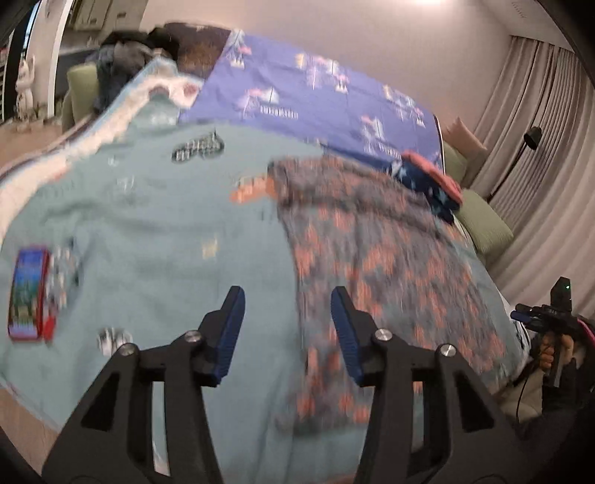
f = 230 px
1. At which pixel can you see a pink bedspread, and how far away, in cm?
not visible
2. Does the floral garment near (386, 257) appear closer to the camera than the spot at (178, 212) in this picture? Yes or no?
yes
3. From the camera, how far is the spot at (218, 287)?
roughly 25.9 centimeters
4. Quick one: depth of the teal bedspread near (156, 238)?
roughly 32.2 centimeters
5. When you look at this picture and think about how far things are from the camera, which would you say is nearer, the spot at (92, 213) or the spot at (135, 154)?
the spot at (92, 213)
